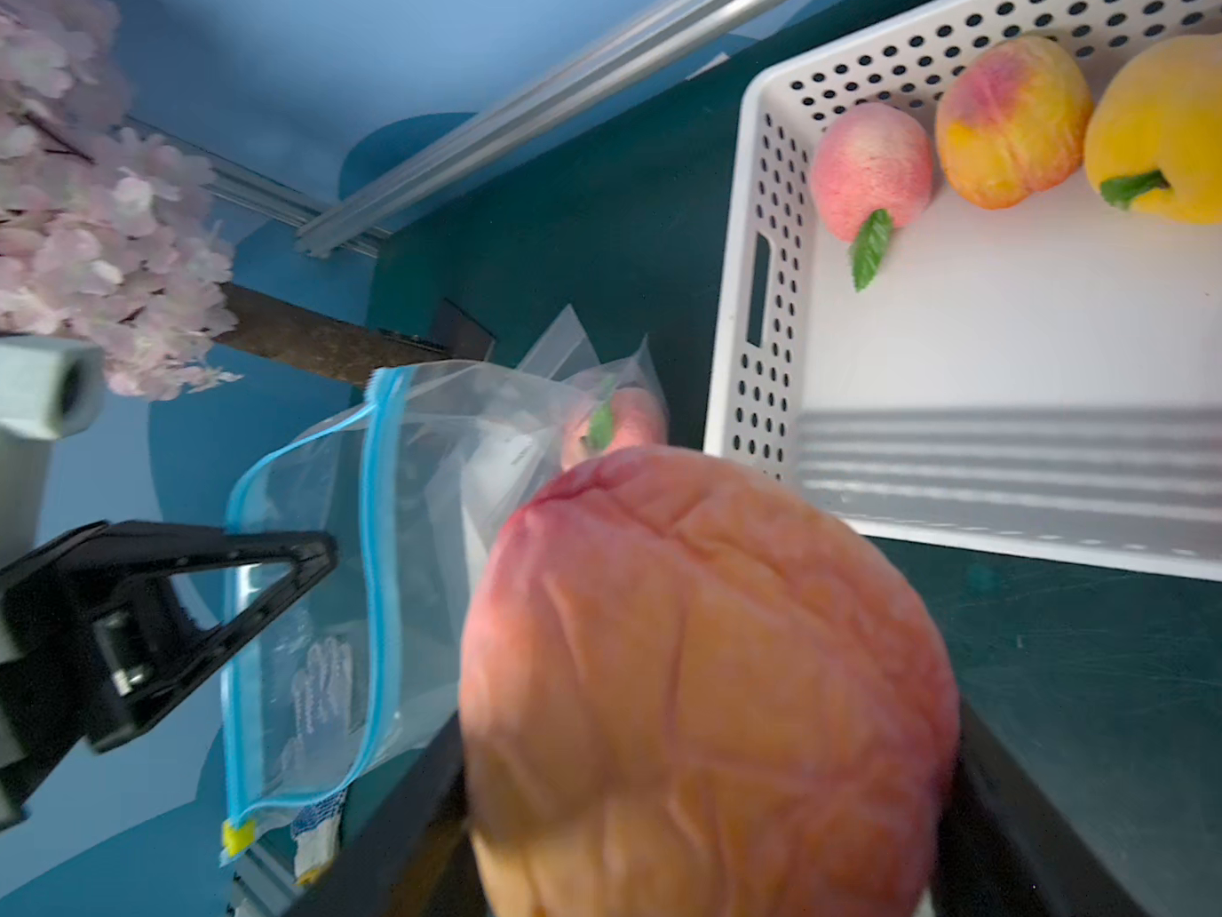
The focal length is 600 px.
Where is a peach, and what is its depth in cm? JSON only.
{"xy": [709, 701], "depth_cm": 6.8}
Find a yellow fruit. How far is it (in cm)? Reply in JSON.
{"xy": [1194, 135], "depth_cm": 24.3}
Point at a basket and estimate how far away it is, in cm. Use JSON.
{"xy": [999, 405], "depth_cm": 31.9}
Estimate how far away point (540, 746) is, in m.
0.068
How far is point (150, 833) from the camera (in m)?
0.709
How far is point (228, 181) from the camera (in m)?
0.757
